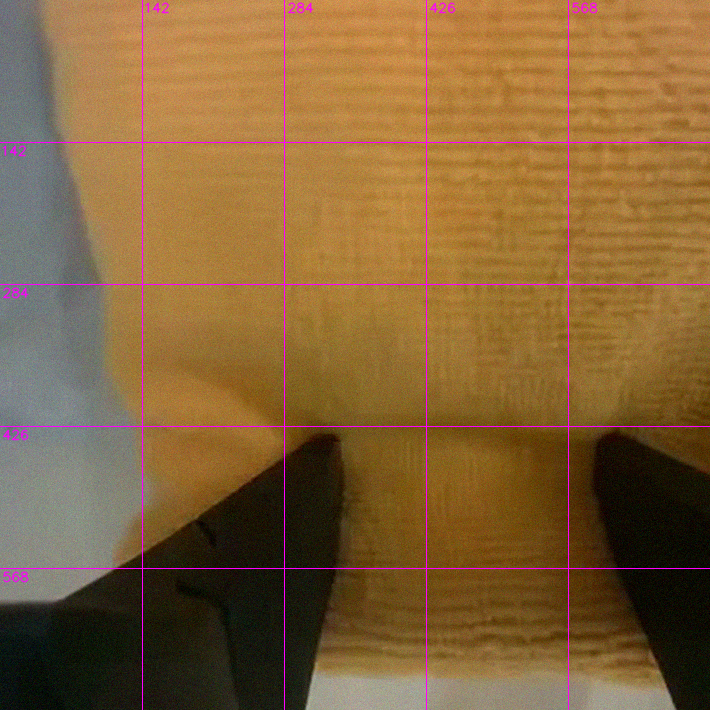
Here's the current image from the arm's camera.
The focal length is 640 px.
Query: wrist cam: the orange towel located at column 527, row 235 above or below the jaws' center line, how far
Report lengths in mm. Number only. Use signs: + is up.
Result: 39
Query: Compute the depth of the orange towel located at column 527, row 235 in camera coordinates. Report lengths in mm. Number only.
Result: 94
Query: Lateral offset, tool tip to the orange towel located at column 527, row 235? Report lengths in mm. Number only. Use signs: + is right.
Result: 5
